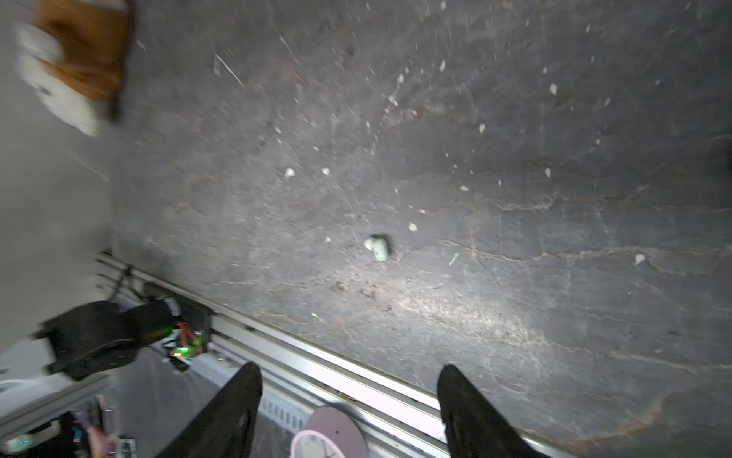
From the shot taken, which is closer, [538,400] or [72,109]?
[538,400]

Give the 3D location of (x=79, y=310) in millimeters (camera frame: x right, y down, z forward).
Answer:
(-361, 100, 341)

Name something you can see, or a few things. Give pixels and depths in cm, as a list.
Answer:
- plush dog (71, 68): 38.9 cm

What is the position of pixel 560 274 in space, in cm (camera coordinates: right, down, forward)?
(16.3, 3.2, 19.9)

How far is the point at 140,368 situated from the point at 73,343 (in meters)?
0.285

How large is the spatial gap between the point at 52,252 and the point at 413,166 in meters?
0.757

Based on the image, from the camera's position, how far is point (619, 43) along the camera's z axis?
0.565 ft

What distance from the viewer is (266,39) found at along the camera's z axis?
1.011 feet

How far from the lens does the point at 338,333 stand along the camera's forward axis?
30.0cm

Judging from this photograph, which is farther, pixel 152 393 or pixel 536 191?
pixel 152 393

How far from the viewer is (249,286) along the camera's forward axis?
363 mm

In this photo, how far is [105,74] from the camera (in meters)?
0.434

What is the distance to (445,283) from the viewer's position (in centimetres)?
23.9

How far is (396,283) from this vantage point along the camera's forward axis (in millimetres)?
261

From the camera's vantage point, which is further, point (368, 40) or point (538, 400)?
point (368, 40)

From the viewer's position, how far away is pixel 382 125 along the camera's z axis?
25.2cm

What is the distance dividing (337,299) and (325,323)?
0.113 feet

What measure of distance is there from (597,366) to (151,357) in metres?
0.687
